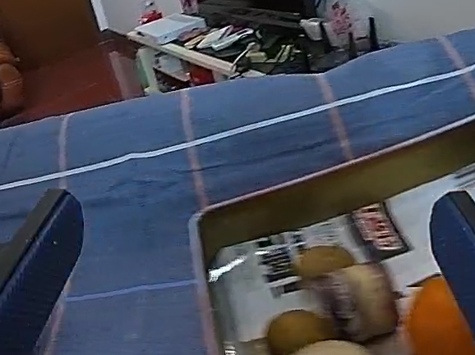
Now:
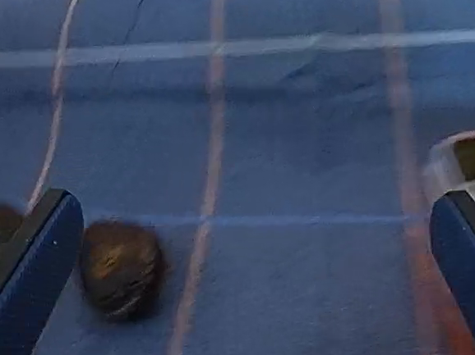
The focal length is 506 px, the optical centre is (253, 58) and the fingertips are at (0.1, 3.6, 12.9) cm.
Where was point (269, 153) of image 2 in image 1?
[106, 246]
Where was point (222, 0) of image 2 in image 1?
[64, 137]
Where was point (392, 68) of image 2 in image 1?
[193, 166]
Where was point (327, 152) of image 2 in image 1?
[149, 238]
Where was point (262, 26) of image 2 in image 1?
[93, 154]
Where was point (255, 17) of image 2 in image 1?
[87, 147]
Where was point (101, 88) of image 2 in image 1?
out of view
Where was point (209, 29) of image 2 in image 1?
[58, 162]
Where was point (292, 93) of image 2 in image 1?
[117, 200]
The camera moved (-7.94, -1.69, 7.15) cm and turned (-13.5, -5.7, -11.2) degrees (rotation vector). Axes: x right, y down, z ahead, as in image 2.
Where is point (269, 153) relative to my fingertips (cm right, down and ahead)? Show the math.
Match in image 1: (106, 246)
Lens distortion: too large to triangulate
Estimated depth ≈ 23.1 cm
Right of the camera = (x − centre x) × depth / focal length = (269 − 253) × 23.1 / 506 = 0.7 cm
Down from the camera = (y − centre y) × depth / focal length = (153 − 58) × 23.1 / 506 = 4.3 cm
From the fingertips = (right, down, depth) − fingertips = (0.7, 4.3, 23.1) − (0.1, 3.6, 12.9) = (0.6, 0.7, 10.2) cm
If I closed now, would that point be between the fingertips? no
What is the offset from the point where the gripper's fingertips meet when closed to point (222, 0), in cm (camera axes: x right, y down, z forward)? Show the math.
Match in image 1: (64, 137)
Lens distortion: too large to triangulate
Estimated depth ≈ 26.8 cm
Right of the camera = (x − centre x) × depth / focal length = (222 − 253) × 26.8 / 506 = -1.6 cm
Down from the camera = (y − centre y) × depth / focal length = (0 − 58) × 26.8 / 506 = -3.1 cm
From the fingertips = (right, down, depth) − fingertips = (-1.6, -3.1, 26.8) − (0.1, 3.6, 12.9) = (-1.7, -6.7, 13.9) cm
If I closed now, would that point be between the fingertips? no
